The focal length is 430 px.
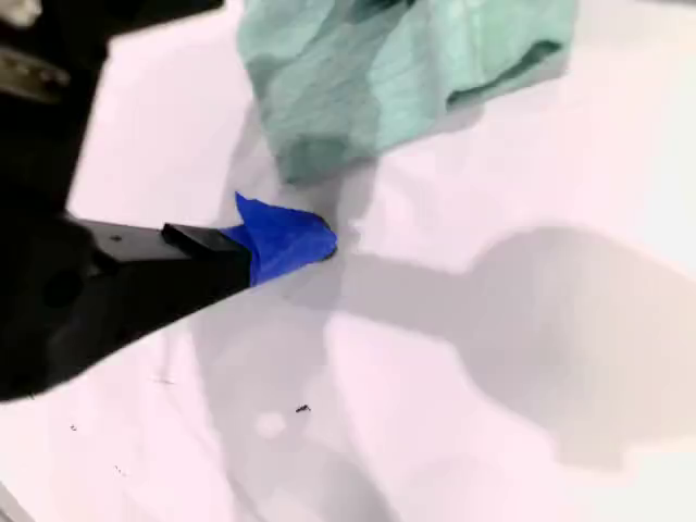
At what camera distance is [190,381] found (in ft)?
0.47

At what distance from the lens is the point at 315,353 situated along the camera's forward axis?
11.3 centimetres

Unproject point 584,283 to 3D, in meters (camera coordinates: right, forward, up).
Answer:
(0.042, 0.076, -0.003)

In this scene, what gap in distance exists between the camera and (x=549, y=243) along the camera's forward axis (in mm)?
79

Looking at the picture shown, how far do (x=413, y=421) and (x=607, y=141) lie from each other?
6.8 cm

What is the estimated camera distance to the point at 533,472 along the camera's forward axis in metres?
0.08

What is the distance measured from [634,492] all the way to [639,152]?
0.06 metres

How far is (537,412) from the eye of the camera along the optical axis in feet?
0.27

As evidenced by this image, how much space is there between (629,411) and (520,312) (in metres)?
0.02

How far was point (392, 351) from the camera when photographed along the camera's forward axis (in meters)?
0.10

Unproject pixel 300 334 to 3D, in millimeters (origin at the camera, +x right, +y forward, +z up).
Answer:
(-14, 116, -18)

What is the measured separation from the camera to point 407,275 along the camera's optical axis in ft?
0.32

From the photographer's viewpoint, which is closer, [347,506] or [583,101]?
[583,101]

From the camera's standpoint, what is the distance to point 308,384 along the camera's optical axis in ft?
0.38

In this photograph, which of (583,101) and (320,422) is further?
(320,422)
